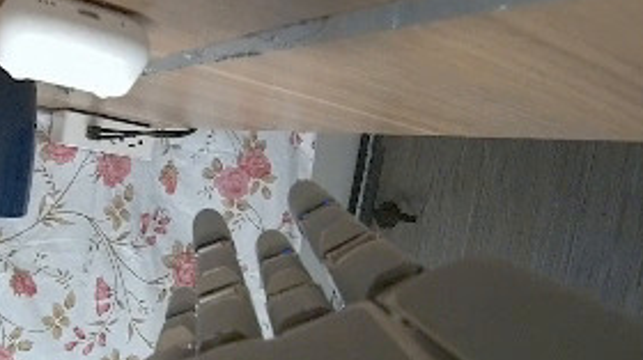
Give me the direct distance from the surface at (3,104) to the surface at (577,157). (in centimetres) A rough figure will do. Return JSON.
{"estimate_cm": 153}
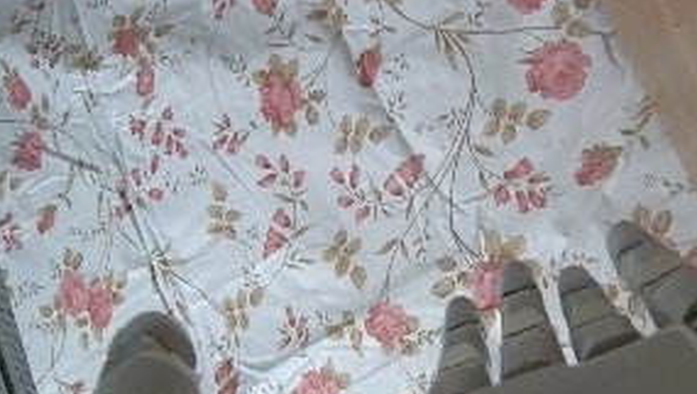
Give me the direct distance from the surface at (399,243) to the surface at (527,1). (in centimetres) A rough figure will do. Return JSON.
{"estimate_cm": 27}
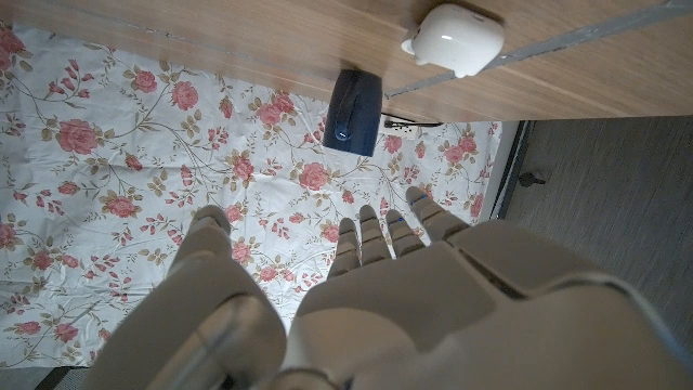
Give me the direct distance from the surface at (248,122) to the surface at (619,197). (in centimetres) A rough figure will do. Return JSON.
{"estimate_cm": 168}
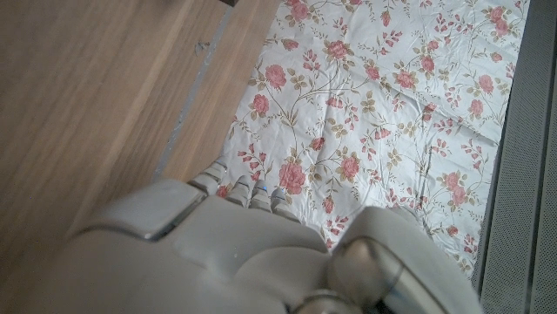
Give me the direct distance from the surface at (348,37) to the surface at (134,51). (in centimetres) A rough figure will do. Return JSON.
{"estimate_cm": 63}
